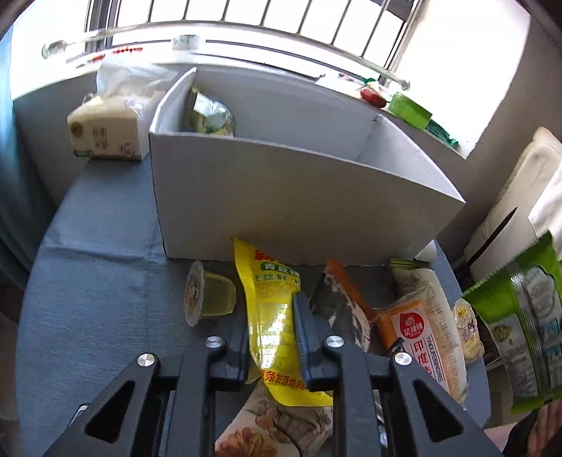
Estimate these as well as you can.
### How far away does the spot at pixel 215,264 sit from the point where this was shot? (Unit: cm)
19.1 cm

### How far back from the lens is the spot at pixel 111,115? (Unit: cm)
19.6 cm

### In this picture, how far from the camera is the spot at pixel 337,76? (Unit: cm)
58.8 cm

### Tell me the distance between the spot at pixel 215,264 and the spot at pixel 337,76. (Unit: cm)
69.6 cm

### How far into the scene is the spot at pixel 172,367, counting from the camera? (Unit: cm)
6.2 cm

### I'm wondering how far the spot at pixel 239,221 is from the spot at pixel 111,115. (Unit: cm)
23.1 cm

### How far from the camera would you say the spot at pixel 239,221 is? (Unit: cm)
15.6 cm

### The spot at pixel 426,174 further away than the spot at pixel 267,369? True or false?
True

